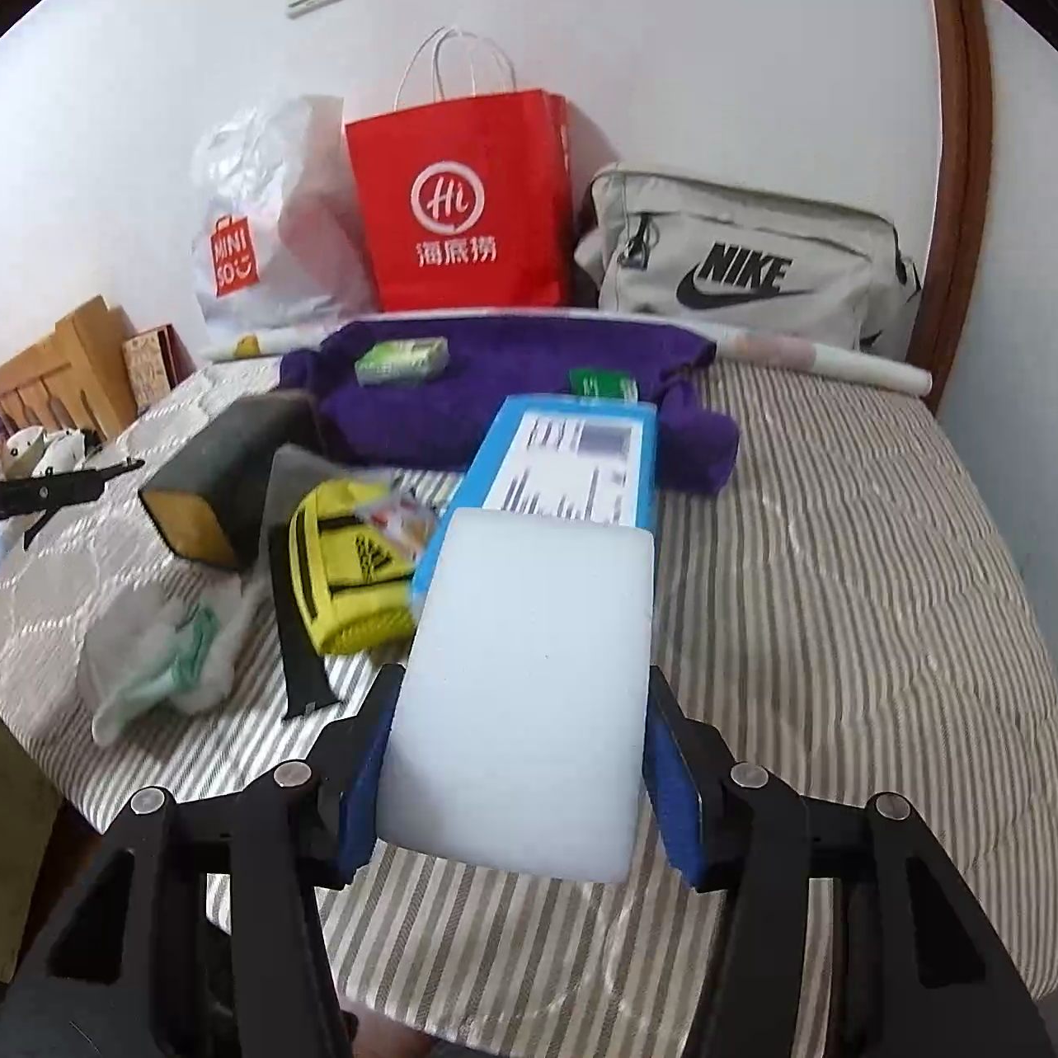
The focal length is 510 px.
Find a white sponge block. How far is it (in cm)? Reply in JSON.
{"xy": [512, 762], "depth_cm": 9.4}
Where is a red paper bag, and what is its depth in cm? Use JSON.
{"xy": [462, 181], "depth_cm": 43.1}
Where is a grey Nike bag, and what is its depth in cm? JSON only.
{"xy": [696, 248], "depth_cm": 40.9}
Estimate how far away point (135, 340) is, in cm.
75.0
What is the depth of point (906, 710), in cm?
18.5
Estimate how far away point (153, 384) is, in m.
0.798
